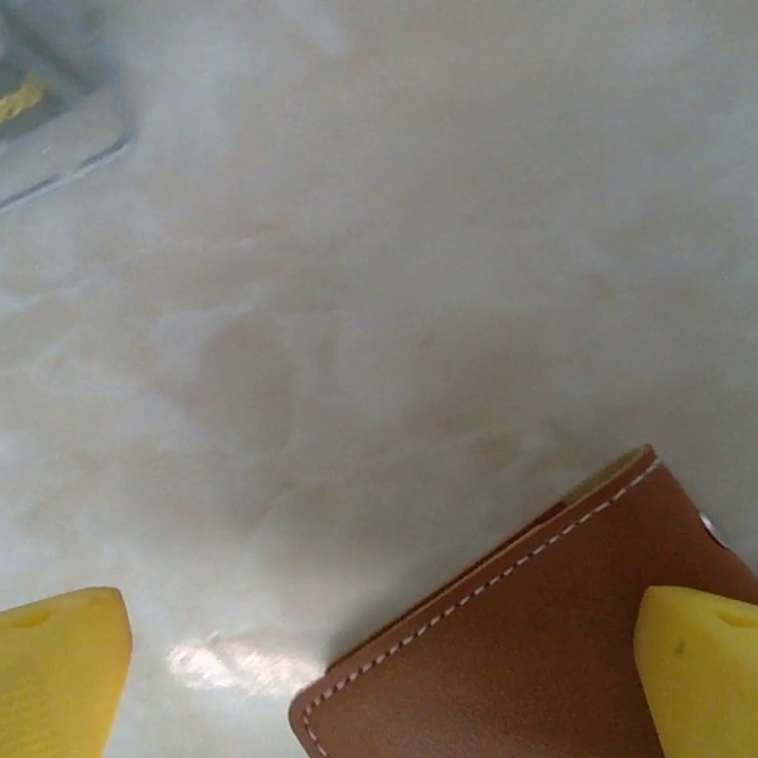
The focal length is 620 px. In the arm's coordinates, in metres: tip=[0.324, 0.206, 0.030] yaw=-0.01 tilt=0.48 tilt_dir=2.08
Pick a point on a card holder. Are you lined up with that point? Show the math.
Card holder: pixel (512, 664)
Spot straight below the gripper: (414, 571)
Error right in the image ~ 0.018 m
Error up in the image ~ -0.011 m
Image right, in the arm's axes = (cos(yaw), sin(yaw)) = (cos(-0.01), sin(-0.01)) = (1.000, -0.010)
Image up, in the arm's axes = (-sin(yaw), cos(yaw)) = (0.010, 1.000)
Move = error right * image right + error up * image up = 0.018 * (1.000, -0.010) + (-0.011) * (0.010, 1.000) = (0.018, -0.011) m
Goal = tip + move = (0.324, 0.206) + (0.018, -0.011) = (0.342, 0.195) m
Distance to move = sqrt(0.018**2 + (-0.011)**2) = 0.021 m
Lined up (within 0.02 m)? 0.021 >= 0.02, so no
